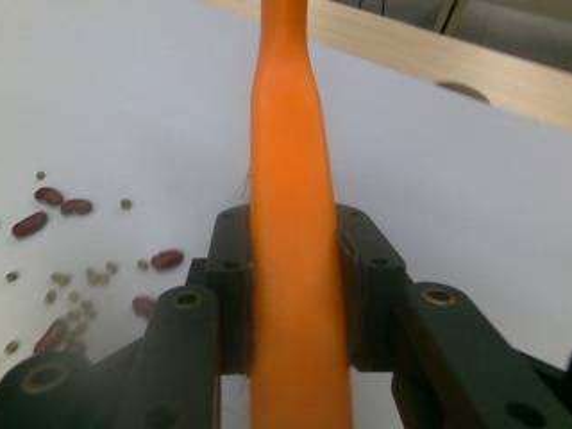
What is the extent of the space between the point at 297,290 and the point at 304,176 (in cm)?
2.3

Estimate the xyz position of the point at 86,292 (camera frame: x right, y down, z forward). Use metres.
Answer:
(-0.092, 0.036, 0.171)

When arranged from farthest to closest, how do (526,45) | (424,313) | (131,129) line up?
1. (526,45)
2. (131,129)
3. (424,313)

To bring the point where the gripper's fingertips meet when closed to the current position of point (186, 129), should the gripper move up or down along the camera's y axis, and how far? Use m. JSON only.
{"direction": "up", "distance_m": 0.059}

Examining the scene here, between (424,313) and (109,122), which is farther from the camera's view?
(109,122)

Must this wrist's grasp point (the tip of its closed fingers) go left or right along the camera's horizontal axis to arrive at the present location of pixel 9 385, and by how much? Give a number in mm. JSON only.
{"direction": "left", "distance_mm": 38}

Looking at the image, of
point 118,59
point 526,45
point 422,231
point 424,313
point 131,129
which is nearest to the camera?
point 424,313

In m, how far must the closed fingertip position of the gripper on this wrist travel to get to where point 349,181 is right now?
0.118

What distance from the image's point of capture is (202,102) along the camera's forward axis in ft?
0.821

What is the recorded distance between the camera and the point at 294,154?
82mm

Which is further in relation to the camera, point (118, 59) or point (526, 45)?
point (526, 45)

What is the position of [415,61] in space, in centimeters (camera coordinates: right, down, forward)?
(10.4, -12.4, 32.4)

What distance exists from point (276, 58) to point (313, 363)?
0.069 metres

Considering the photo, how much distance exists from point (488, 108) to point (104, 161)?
0.247m

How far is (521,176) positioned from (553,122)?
8.6cm

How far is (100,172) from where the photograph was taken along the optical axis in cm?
21.1

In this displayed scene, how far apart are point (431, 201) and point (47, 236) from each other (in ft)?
0.665

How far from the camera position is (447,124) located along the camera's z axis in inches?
10.06

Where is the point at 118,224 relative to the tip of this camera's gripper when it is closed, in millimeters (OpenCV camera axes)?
(-85, -1, 81)

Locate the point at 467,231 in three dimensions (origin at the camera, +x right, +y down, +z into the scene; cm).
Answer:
(9.3, 0.9, 20.9)

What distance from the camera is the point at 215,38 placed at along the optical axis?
29.2 cm

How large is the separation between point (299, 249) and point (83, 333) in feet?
0.429

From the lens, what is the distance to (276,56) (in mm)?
94

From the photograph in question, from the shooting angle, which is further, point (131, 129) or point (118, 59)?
point (118, 59)

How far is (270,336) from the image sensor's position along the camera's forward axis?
3.02 inches

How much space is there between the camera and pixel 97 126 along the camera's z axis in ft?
0.759

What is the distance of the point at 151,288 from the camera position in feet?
0.575
